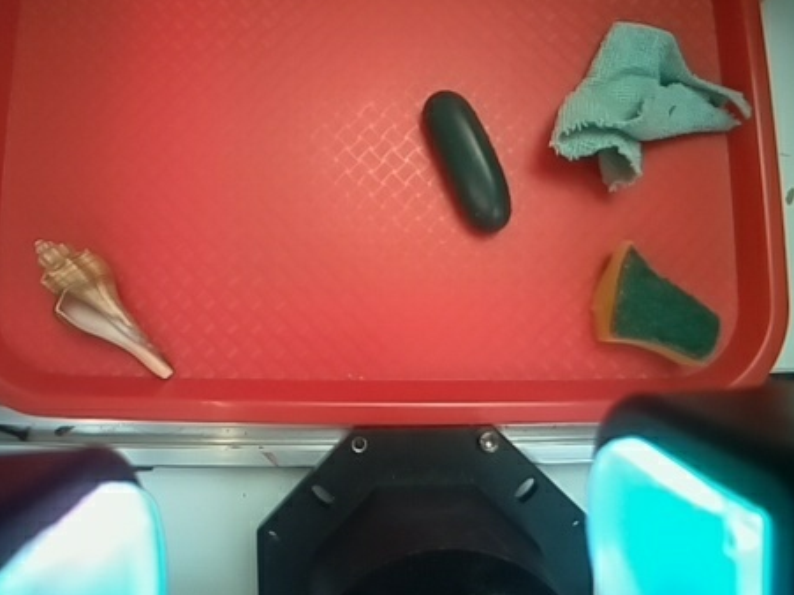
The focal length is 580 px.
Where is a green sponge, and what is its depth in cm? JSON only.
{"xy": [661, 305], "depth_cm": 26.9}
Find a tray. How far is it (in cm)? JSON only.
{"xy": [194, 81], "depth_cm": 30.5}
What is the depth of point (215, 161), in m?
0.301
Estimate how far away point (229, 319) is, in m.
0.295
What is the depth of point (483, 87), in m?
0.303
